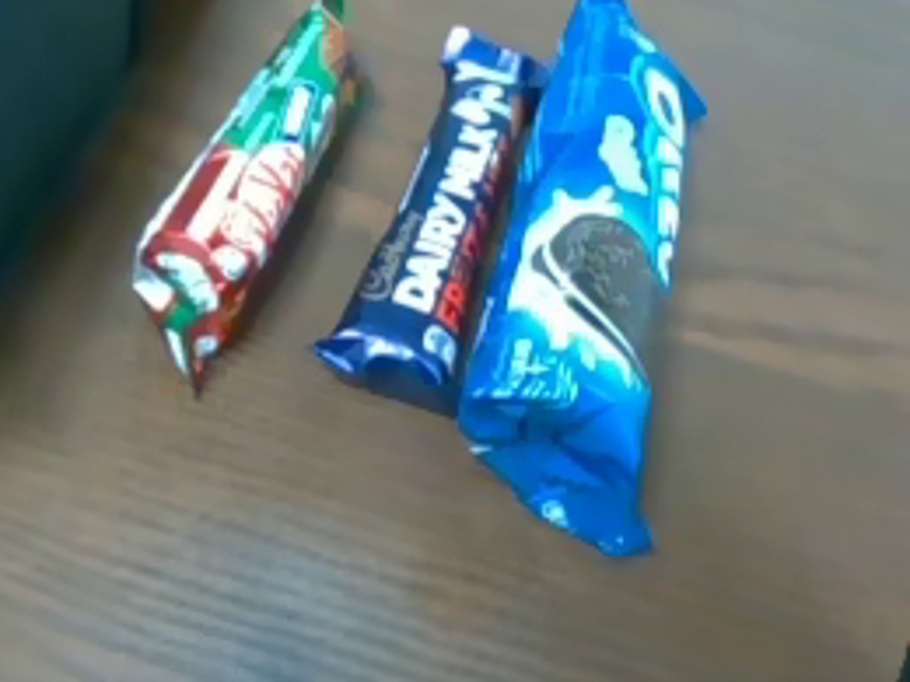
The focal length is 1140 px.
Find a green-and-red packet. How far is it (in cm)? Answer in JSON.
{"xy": [222, 218], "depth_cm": 28.6}
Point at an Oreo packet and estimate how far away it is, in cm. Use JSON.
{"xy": [558, 393], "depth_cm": 24.7}
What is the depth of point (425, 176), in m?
0.321
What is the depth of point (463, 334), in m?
0.297
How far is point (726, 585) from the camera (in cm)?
27.0
